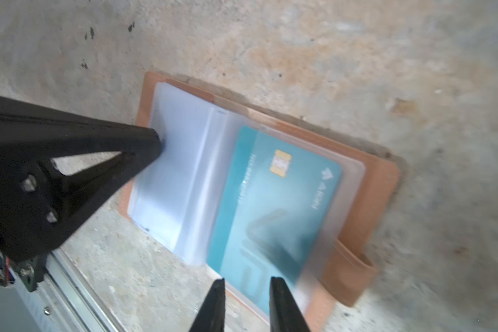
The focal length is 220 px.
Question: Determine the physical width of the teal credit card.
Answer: 2.2 inches.

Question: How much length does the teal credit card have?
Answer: 3.5 inches.

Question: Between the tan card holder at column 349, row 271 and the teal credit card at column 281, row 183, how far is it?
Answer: 2.0 inches.

